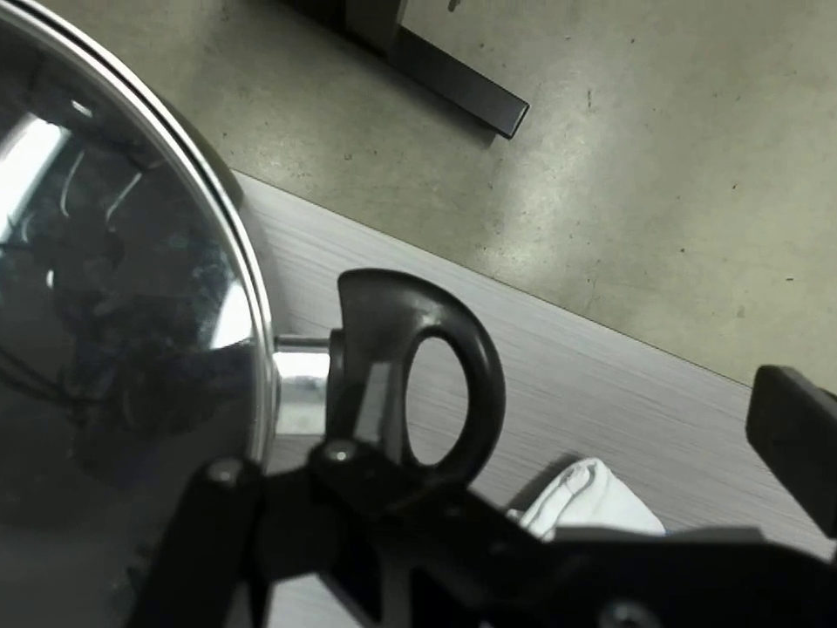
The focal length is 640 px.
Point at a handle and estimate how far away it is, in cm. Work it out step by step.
Location: (400, 310)
Endpoints: (334, 364), (504, 388)
Size in pixels = √((504 − 334)² + (388 − 364)²) = 172 px
Real size ≈ 5.7 cm
Distance from the camera = focal length × real size ÷ size in pixels = 640 × 5.7 ÷ 172 = 21.2 cm
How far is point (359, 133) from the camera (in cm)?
122.3
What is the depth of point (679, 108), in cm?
131.9
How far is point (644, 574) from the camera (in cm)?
8.9
